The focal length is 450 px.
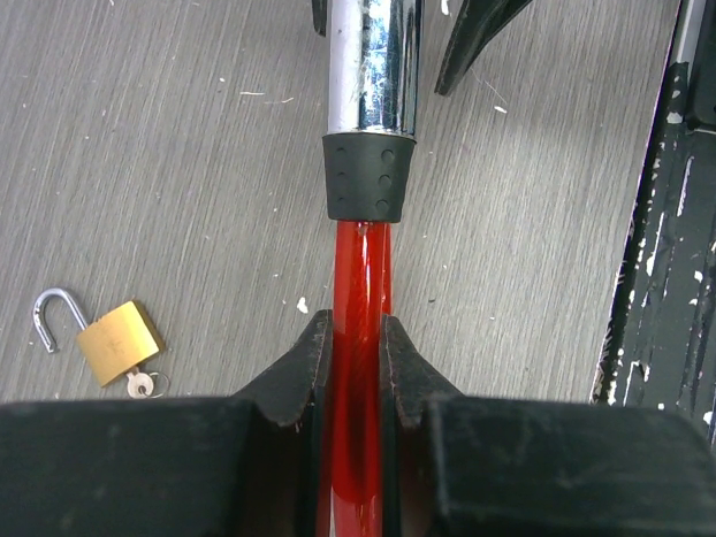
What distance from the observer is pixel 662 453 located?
0.032m

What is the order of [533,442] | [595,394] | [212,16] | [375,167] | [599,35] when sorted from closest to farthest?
[533,442]
[375,167]
[595,394]
[599,35]
[212,16]

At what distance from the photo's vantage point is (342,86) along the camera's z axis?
108mm

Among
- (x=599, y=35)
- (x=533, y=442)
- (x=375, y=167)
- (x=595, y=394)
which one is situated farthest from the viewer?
(x=599, y=35)

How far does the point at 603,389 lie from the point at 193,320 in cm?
26.8

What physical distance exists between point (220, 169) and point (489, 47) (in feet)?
0.662

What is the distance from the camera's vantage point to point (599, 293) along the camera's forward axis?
0.924 ft

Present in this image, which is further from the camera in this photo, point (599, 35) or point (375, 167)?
point (599, 35)

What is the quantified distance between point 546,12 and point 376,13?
25.9 cm

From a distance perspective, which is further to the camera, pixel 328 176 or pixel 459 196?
pixel 459 196

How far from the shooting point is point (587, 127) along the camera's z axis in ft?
0.959

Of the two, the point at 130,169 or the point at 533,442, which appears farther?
the point at 130,169

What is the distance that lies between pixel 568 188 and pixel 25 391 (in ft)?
1.294

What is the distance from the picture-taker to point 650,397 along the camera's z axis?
0.894 ft

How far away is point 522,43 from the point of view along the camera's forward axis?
0.990 feet

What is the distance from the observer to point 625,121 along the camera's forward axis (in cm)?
29.0

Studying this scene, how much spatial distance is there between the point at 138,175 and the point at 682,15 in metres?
0.382

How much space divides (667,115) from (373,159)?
0.275m

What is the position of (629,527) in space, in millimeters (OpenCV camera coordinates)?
(18, 17, 29)

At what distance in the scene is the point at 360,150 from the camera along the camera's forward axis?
0.108m

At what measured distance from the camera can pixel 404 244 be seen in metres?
0.297

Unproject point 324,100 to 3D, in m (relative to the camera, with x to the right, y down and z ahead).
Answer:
(-0.023, -0.115, 0.310)

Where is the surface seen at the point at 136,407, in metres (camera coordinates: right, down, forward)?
(-0.017, 0.011, 0.034)
